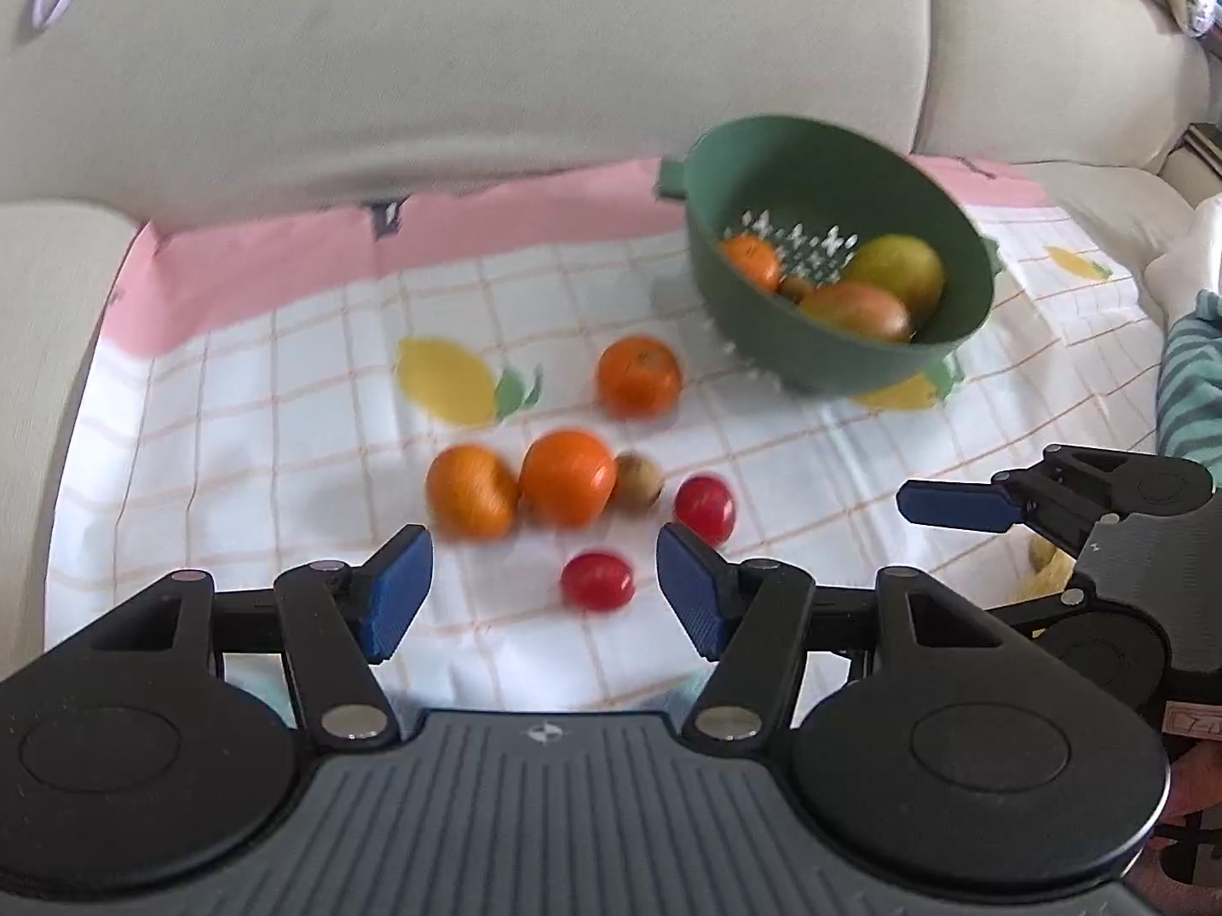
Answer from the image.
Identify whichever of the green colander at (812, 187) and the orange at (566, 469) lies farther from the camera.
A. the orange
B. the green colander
B
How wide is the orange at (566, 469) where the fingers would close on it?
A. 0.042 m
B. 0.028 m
A
